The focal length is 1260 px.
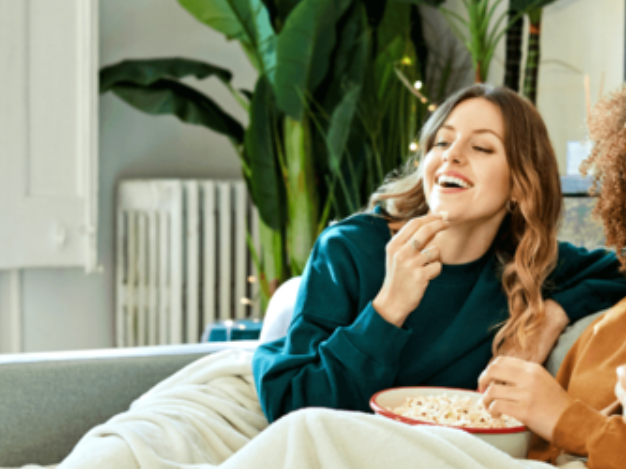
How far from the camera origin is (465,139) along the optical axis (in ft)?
7.14

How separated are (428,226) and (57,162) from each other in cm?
210

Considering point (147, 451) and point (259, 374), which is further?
point (259, 374)

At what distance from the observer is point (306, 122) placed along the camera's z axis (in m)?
3.75

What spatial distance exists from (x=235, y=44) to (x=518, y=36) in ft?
3.57

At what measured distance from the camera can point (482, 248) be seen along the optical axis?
2.24 meters

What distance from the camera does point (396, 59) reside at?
3932 mm

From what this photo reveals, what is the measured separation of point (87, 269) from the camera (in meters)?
4.00

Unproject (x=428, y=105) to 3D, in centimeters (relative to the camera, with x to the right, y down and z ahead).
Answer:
(35, -39, 387)

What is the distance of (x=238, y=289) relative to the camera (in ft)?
13.7

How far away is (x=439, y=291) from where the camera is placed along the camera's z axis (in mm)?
2196

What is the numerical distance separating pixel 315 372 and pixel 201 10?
189 centimetres

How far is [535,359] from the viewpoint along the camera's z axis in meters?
2.09

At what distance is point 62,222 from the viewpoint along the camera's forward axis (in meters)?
3.92

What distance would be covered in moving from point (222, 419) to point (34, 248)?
6.28ft

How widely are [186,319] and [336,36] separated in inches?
40.7

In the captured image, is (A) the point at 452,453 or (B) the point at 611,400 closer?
(A) the point at 452,453

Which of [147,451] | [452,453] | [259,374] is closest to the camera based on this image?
[452,453]

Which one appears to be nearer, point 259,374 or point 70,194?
point 259,374

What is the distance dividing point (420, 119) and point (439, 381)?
195cm

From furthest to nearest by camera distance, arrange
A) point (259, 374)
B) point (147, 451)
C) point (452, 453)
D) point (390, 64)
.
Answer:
point (390, 64), point (259, 374), point (147, 451), point (452, 453)

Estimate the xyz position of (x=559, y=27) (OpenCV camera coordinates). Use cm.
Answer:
(76, -63, 388)

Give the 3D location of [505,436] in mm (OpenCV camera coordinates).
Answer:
(273, 287, 1789)
